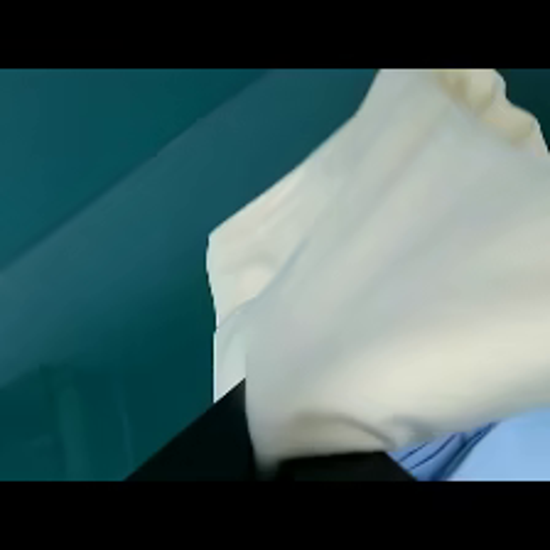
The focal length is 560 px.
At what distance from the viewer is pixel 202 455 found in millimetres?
113

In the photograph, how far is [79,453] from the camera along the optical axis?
51.7cm

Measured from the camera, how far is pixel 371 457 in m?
0.11
